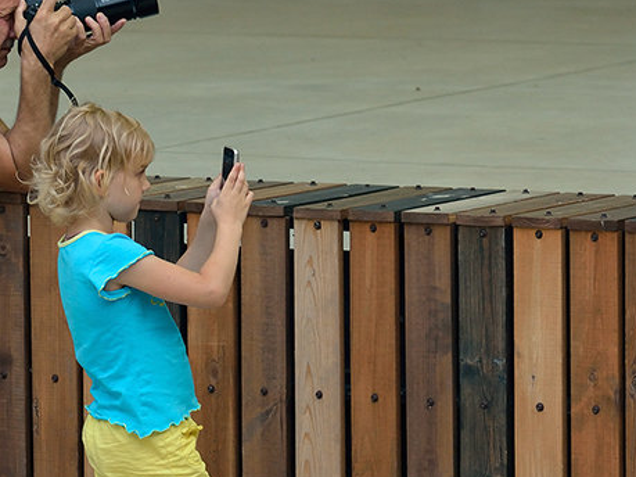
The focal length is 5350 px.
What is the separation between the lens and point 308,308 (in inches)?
450

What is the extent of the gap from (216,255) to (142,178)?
223mm

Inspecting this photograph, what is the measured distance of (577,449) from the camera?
11.1m

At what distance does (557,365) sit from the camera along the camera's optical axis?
1102cm

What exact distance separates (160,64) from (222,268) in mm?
17930

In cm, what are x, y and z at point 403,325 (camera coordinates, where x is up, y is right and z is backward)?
(-18, 18, -1132)

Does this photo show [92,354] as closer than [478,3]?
Yes

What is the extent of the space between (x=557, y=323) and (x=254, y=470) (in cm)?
97

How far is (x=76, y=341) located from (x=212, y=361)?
718 mm

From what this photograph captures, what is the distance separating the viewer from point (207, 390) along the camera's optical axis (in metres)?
11.7

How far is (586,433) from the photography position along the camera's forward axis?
11033mm

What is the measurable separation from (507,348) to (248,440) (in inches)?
30.1

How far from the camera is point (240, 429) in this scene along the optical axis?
1168 cm

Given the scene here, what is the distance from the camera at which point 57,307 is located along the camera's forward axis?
1185 centimetres

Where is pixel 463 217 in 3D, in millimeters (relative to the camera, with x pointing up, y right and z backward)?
(44, 301, -11090)

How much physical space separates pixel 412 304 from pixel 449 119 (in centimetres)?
1260

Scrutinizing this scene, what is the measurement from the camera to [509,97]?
25.4 meters

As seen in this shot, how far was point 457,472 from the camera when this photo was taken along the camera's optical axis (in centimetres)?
1131

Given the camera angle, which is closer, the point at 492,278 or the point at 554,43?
the point at 492,278

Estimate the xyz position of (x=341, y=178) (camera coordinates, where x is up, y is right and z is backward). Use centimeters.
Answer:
(23, 9, -2037)
